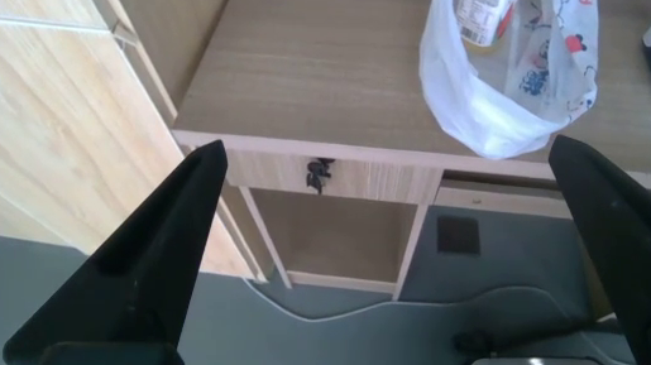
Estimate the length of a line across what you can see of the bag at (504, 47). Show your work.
Physical size: about 20.2 cm
Edges: (421, 47), (597, 47)
Size in pixels = 597 - 421 = 176 px
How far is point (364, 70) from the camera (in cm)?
54.2
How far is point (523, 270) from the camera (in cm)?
114.0
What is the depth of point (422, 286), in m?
1.12
